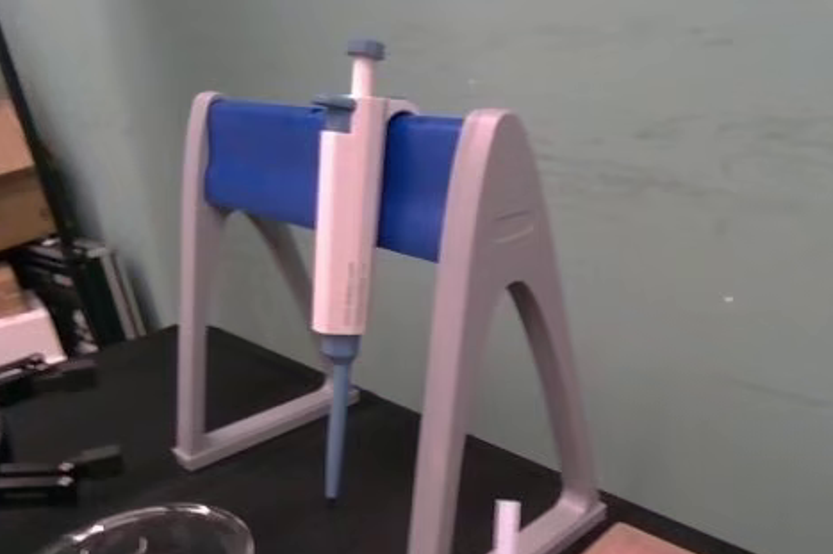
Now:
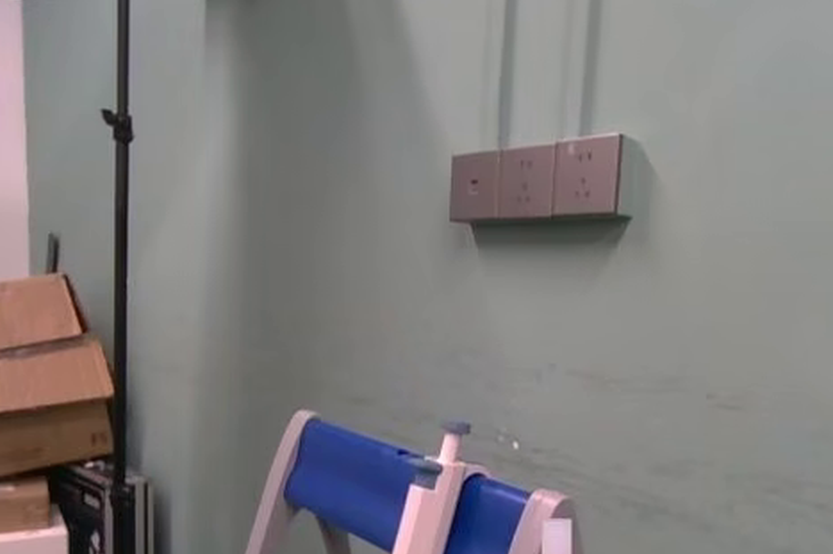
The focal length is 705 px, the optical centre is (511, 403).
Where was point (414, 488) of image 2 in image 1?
[326, 135]
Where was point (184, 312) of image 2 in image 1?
[90, 47]
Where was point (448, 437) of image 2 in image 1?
[358, 64]
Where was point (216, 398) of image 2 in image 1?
[154, 145]
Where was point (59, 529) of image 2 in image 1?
[39, 313]
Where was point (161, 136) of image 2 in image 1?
out of view
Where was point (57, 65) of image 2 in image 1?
out of view
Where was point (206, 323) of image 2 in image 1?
[117, 55]
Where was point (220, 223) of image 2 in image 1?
out of view
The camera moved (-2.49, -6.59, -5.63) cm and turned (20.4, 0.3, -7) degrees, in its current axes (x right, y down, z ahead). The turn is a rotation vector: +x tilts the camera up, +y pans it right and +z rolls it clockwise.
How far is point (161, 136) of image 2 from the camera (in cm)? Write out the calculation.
In image 1: out of view, so can't triangulate
Depth ≈ 152.6 cm
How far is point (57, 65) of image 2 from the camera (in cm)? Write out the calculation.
In image 1: out of view, so can't triangulate
Depth ≈ 201.8 cm
